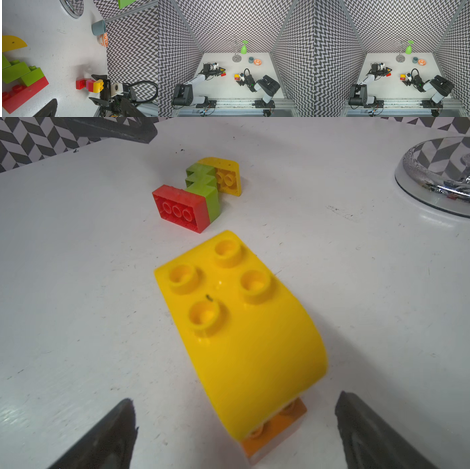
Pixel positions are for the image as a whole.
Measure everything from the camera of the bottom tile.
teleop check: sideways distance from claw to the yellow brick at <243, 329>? 3 mm to the right
